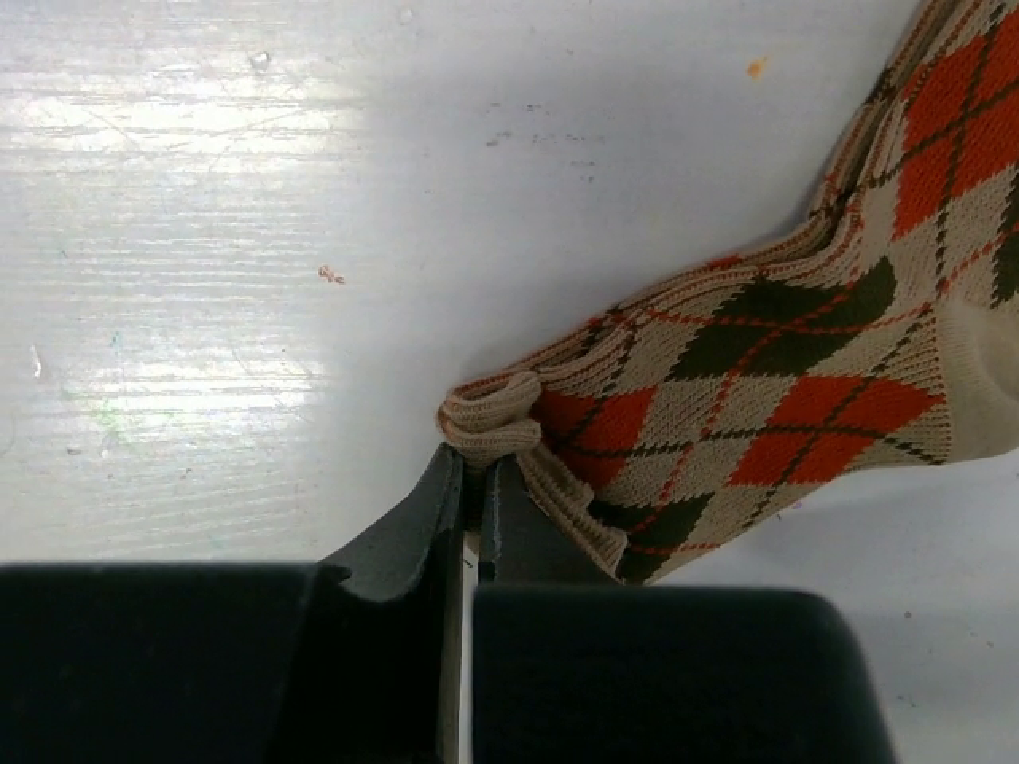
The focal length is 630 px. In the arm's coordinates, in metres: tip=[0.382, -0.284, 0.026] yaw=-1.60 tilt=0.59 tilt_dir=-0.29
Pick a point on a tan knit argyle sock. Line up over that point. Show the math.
Tan knit argyle sock: at (801, 362)
Going straight down, the gripper lands at: (475, 436)
Offset right in the picture: about 0.080 m
Offset up in the picture: about 0.021 m
Picture right, in the arm's axes = (cos(yaw), sin(yaw)) = (cos(-1.60), sin(-1.60)) = (-0.029, -1.000)
Picture up, in the arm's axes = (-sin(yaw), cos(yaw)) = (1.000, -0.029)
Move = offset right * picture right + offset up * picture up = 0.080 * (-0.029, -1.000) + 0.021 * (1.000, -0.029) = (0.019, -0.081) m
Goal = tip + move = (0.382, -0.284) + (0.019, -0.081) = (0.401, -0.365) m
Distance to move = sqrt(0.019^2 + (-0.081)^2) = 0.083 m
Lined up before moving (within 0.02 m)? 0.083 >= 0.02, so no
